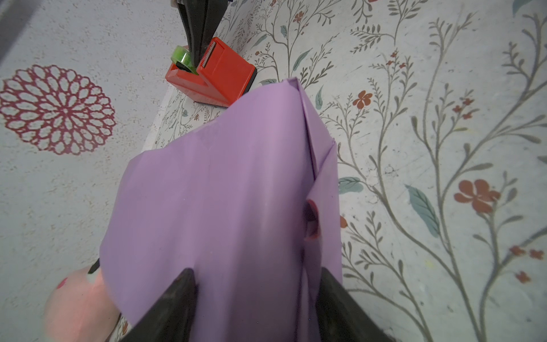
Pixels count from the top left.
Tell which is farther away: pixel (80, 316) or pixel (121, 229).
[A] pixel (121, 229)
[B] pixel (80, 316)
B
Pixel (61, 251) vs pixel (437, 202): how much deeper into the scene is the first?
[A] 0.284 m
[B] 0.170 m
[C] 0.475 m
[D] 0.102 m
A
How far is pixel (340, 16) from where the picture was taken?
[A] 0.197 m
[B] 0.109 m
A
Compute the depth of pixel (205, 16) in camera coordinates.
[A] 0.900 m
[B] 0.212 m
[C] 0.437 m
B
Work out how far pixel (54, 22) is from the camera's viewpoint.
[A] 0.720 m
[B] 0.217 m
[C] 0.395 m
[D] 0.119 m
C
